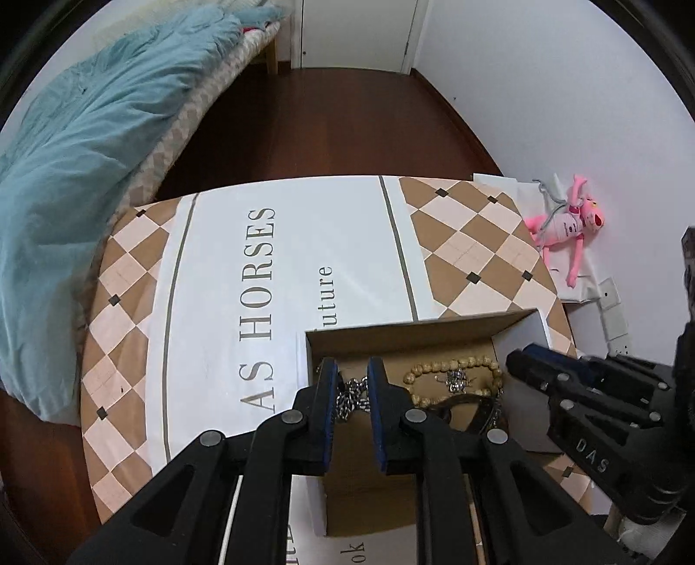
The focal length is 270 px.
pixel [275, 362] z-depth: 204 millimetres
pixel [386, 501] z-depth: 163 millimetres
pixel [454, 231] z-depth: 280 millimetres
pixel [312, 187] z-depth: 286 millimetres
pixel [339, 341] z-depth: 170 millimetres
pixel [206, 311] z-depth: 214 millimetres
